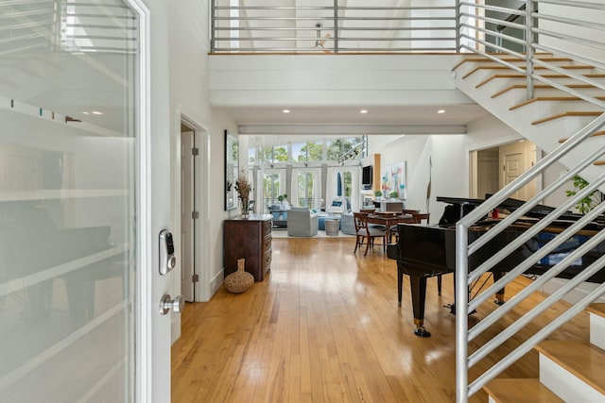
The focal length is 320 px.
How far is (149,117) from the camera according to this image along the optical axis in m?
1.03

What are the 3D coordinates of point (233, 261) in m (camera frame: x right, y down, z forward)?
(-0.96, 0.85, 4.50)

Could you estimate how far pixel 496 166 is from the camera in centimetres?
644

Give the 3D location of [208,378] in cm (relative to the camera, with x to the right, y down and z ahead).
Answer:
(-65, 122, 222)

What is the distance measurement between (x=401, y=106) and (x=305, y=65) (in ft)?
4.38

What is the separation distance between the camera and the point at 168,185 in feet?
3.81

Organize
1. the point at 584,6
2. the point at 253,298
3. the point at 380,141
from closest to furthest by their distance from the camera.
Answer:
1. the point at 584,6
2. the point at 253,298
3. the point at 380,141

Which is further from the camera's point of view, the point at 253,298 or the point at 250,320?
the point at 253,298

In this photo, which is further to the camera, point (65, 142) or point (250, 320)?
point (250, 320)

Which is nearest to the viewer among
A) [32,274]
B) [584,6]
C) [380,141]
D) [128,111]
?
[32,274]

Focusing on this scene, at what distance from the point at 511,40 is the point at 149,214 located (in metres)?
3.71

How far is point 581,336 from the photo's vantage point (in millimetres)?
2822

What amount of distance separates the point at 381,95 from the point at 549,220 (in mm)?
2993

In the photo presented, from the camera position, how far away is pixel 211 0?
4.05 meters

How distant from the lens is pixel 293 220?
898 centimetres

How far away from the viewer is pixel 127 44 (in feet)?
3.31

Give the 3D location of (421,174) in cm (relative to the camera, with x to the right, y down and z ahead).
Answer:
(312, -72, 847)

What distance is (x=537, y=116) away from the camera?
2.86 metres

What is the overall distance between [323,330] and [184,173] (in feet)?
7.67

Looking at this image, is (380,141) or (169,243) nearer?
(169,243)

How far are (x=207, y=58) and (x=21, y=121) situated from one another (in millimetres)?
3736

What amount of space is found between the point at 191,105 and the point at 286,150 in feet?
37.0

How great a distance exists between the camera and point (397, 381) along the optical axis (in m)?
2.18
